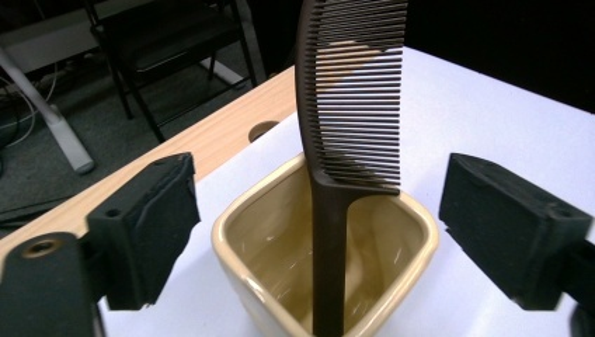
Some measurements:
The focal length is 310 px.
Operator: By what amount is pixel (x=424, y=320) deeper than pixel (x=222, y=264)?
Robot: The gap is 7.6 cm.
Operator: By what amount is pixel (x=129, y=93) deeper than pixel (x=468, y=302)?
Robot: The gap is 124.2 cm.
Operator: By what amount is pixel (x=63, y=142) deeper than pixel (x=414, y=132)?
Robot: The gap is 90.5 cm.
